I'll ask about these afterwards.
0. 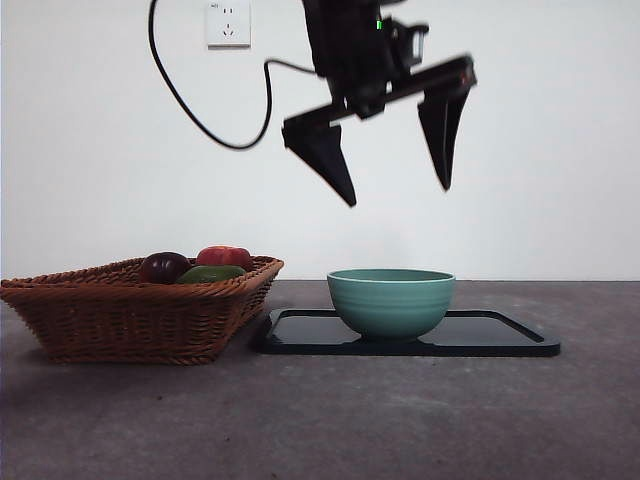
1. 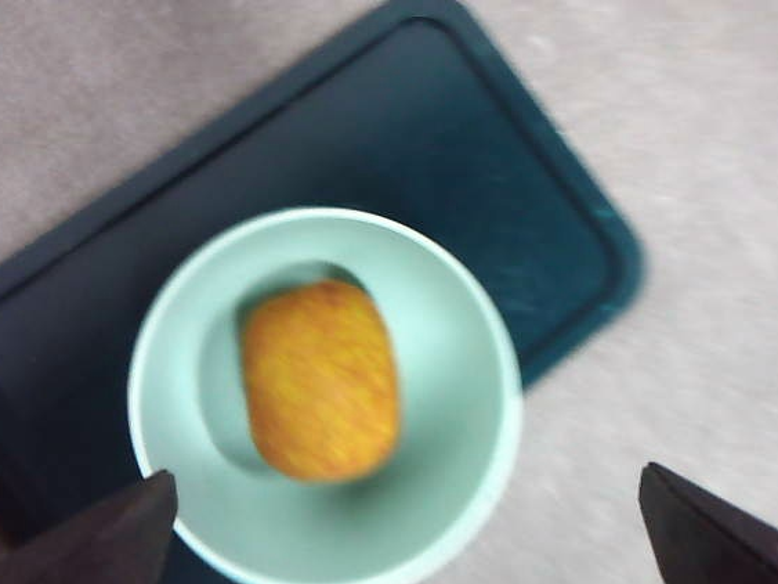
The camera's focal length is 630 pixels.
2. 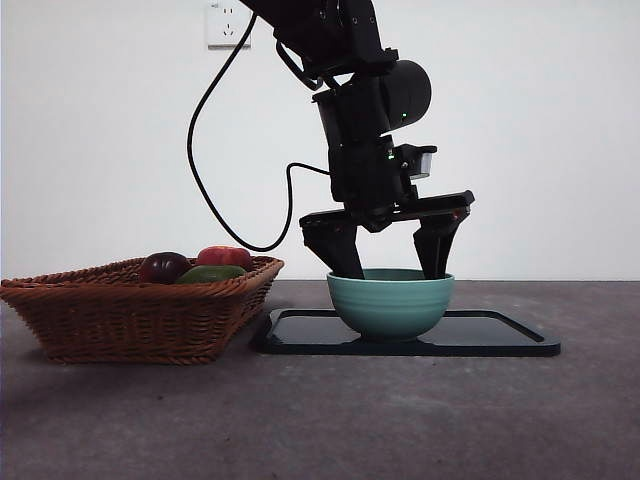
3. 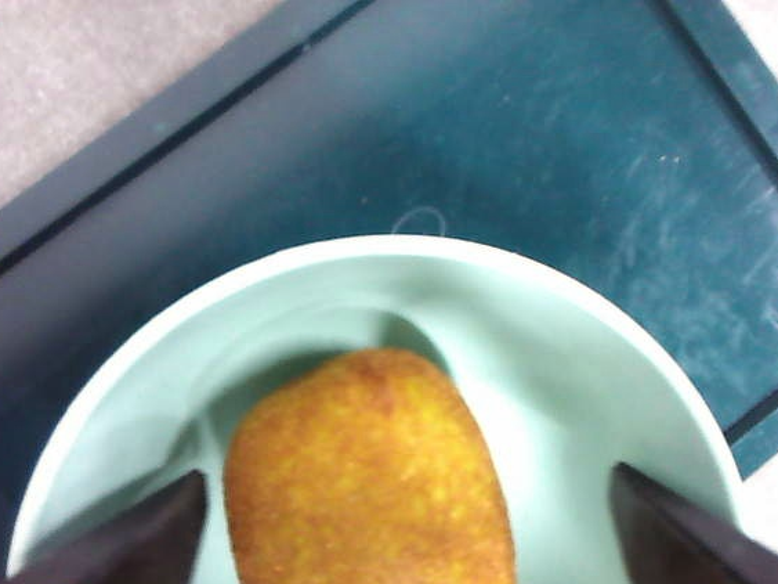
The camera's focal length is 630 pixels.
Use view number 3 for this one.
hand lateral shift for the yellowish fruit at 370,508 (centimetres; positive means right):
-0.8
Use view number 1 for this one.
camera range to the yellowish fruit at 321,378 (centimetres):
20.9
